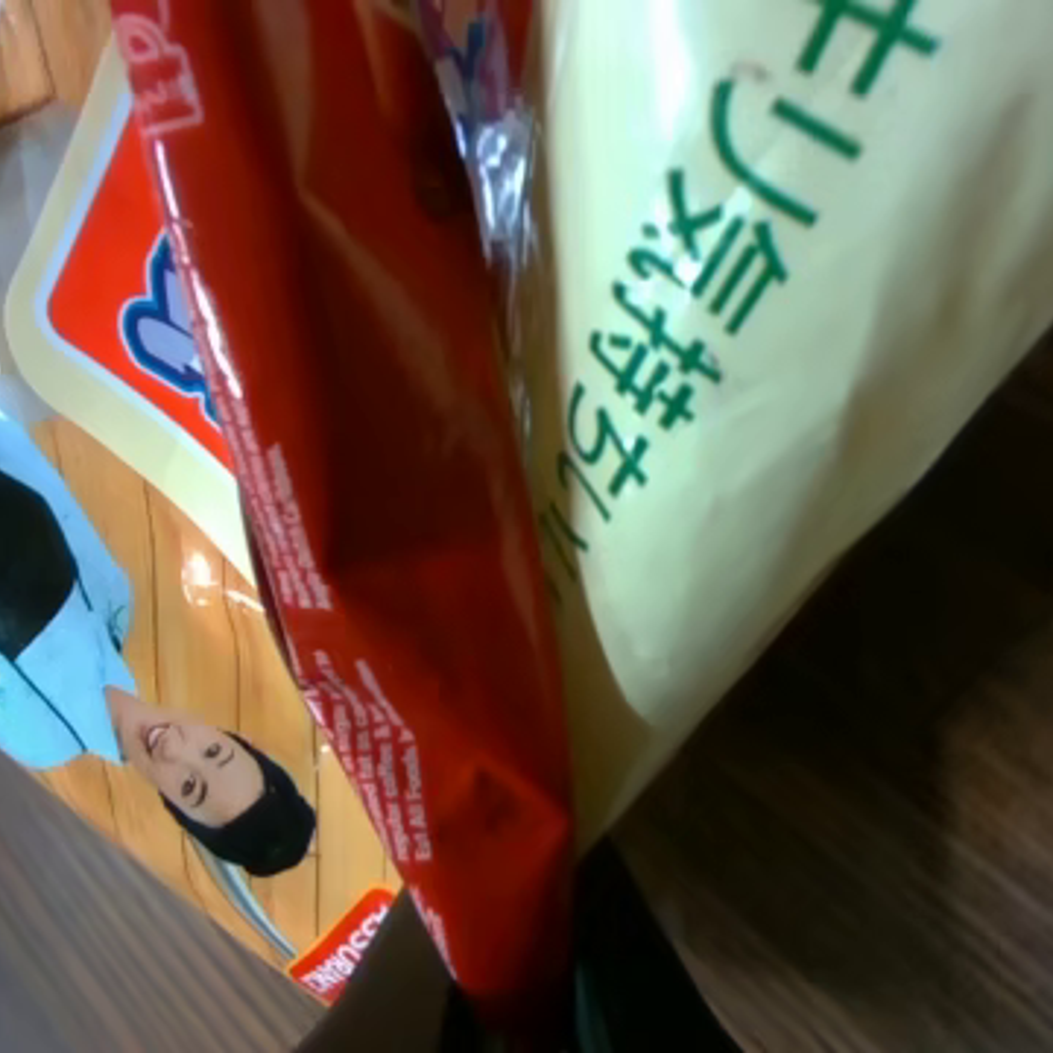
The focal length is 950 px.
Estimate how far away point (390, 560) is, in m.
0.061
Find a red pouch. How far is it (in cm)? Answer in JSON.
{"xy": [288, 103], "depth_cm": 5.6}
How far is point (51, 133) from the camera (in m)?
0.073
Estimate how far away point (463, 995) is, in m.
0.065
